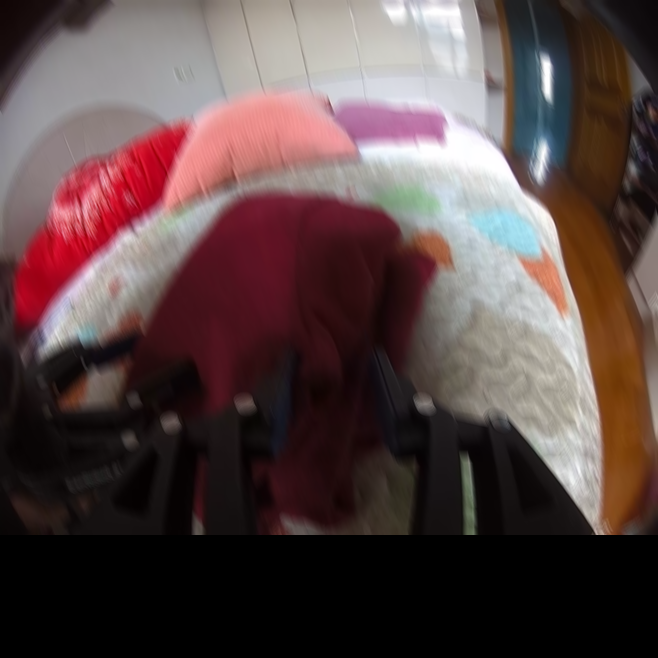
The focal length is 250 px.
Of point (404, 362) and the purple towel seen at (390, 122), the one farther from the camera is the purple towel seen at (390, 122).
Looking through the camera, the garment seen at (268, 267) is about 16.0 cm away.
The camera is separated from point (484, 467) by 5.1 cm.
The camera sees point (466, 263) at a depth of 20.8 cm.
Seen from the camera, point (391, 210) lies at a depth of 28.4 cm.
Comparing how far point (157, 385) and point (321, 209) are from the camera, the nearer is point (157, 385).
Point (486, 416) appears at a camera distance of 12.0 cm.
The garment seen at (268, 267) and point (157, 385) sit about 9.9 cm from each other.
